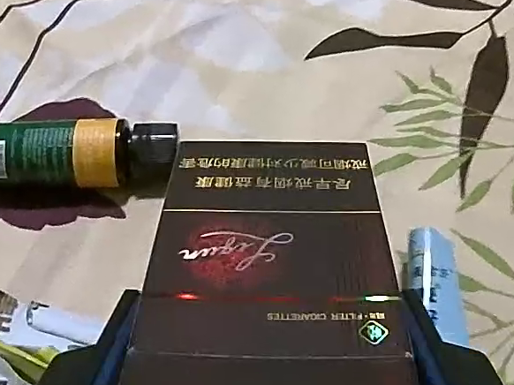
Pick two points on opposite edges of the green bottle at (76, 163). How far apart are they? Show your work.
True size: about 2.3 cm
Edges: (76, 119), (76, 192)
Apparent size = 192 - 119 = 73 px
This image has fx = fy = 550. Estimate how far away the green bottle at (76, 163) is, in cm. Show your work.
Distance from the camera = focal length * true size / apparent size = 550 * 2.3 / 73 = 17.3 cm
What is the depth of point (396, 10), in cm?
27.4
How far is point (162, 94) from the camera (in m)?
0.208
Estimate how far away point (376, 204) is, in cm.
13.0
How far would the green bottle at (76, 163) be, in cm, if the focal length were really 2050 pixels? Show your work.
Distance from the camera = focal length * true size / apparent size = 2050 * 2.3 / 73 = 64.6 cm
